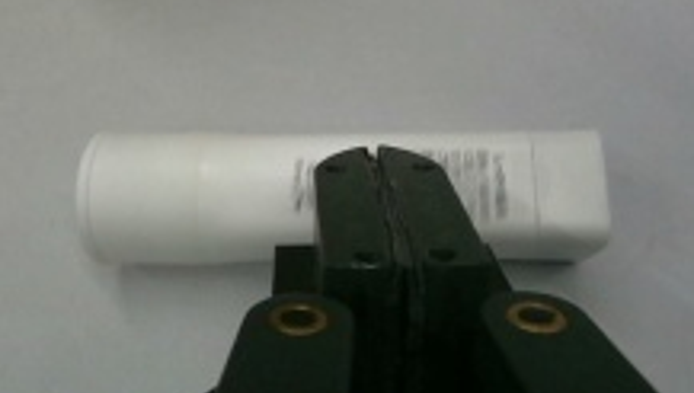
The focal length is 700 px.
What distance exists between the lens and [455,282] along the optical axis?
0.255 feet

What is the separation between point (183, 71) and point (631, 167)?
96 millimetres

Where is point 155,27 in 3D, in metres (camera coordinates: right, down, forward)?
(-0.045, -0.040, 0.160)

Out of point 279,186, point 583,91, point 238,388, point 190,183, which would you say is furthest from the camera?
point 583,91

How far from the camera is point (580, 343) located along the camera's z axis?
69 millimetres

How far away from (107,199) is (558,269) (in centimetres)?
8.2

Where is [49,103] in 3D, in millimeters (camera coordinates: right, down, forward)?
(-67, -21, 152)

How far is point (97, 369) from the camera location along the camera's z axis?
125mm

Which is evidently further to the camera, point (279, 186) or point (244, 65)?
point (244, 65)

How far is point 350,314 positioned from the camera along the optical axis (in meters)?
0.072

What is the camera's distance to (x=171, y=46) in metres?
0.157

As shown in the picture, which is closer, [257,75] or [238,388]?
[238,388]

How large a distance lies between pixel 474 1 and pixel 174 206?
0.083m

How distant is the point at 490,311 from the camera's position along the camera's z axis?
7.3 cm

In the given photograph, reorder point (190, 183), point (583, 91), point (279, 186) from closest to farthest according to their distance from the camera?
point (279, 186) < point (190, 183) < point (583, 91)

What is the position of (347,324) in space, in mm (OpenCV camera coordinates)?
(0, 13, 71)

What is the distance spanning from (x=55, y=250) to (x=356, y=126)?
6.5 cm

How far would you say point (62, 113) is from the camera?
0.494 ft

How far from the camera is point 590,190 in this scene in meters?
0.122

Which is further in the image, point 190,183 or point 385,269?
point 190,183

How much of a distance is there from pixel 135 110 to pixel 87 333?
0.050m

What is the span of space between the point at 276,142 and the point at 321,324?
4.8cm

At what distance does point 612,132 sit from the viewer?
14.0 centimetres
